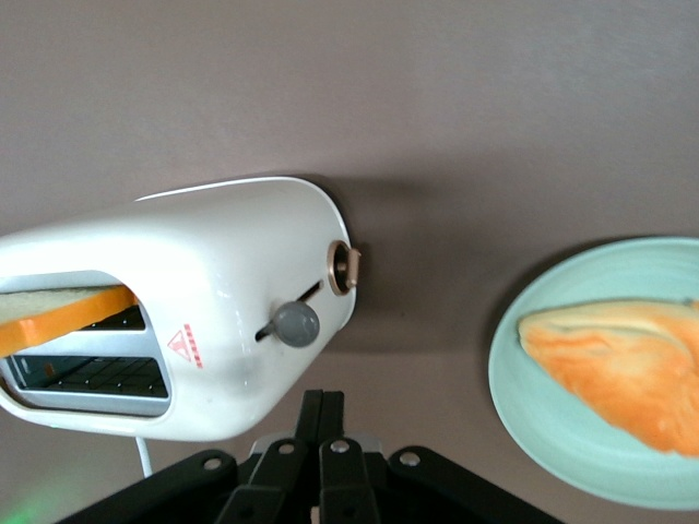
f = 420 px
Find the distance between pixel column 356, row 366 and the camera. Reply in plain English. Pixel column 356, row 366 is at a depth of 37.3 centimeters.
Work out how far pixel column 73, row 418 is from the camera's viewpoint. Reply in plain English. Looking through the camera, pixel column 73, row 418 is about 25.9 centimeters away.
Which one's further back, pixel column 161, row 382 or pixel column 225, row 274? Reply in plain English. From the camera's viewpoint, the farther of pixel column 161, row 382 and pixel column 225, row 274 is pixel column 161, row 382.
Need depth of pixel column 660, row 190 from the camera. Reply in plain English. The estimated depth of pixel column 660, row 190 from the camera is 26.0 centimeters.
Calculate the distance from pixel column 660, row 190 to pixel column 73, row 418. Reply in plain English. The direct distance between pixel column 660, row 190 and pixel column 73, row 418 works out to 39.2 centimeters.
